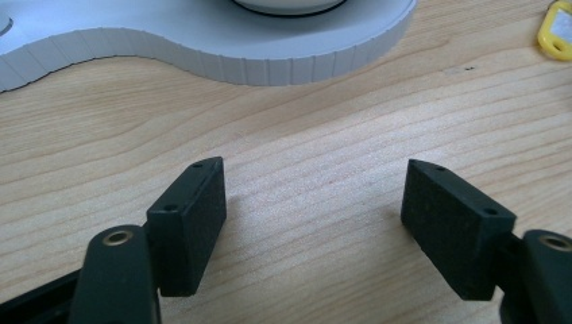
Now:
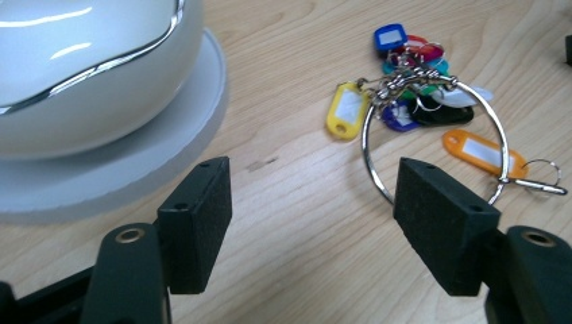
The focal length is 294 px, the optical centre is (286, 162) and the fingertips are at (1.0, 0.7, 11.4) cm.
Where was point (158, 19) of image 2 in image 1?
out of view
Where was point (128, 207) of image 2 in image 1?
[304, 87]
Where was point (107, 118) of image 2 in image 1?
out of view
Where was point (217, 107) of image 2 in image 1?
[412, 9]
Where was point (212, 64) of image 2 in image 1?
out of view
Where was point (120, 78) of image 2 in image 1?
out of view
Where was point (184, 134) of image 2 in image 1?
[373, 26]
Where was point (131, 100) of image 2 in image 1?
out of view
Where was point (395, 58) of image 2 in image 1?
out of view
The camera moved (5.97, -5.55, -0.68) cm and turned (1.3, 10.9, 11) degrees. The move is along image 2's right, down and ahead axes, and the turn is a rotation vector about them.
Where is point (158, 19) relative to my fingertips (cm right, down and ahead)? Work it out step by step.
Same point in image 1: out of view, so can't triangulate
Depth ≈ 16.1 cm
Right of the camera = (x - centre x) * depth / focal length = (158 - 286) * 16.1 / 294 = -7.0 cm
Down from the camera = (y - centre y) * depth / focal length = (19 - 162) * 16.1 / 294 = -7.8 cm
From the fingertips = (right, down, depth) - fingertips = (-7.0, -7.8, 16.1) - (1.0, 0.7, 11.4) = (-8.0, -8.5, 4.7) cm
Between the fingers? no
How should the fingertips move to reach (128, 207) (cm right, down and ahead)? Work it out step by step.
Same point in image 1: (304, 87)
Lens distortion: small
With the camera's turn undone = (304, 87) rotated by (-1.3, -10.9, -11) degrees = (234, 97)
Parallax in y = 97 - 207 = -110 px
Pixels from centre = 97 - 162 = -65 px
Depth = (focal length * move down - pixels from centre * move ahead) / parallax = (294 * (-5.55) - (-65) * (-0.68)) / (-110) = (-1631.7 - 44.2) / (-110) = -1675.9 / (-110) = 15.2 cm
Right of the camera = (x - centre x) * depth / focal length = (128 - 286) * 15.2 / 294 = -8.2 cm
Down from the camera = (y - centre y) * depth / focal length = (207 - 162) * 15.2 / 294 = 2.3 cm
From the fingertips = (right, down, depth) - fingertips = (-8.2, 2.3, 15.2) - (1.0, 0.7, 11.4) = (-9.2, 1.6, 3.8) cm
Between the fingers? no
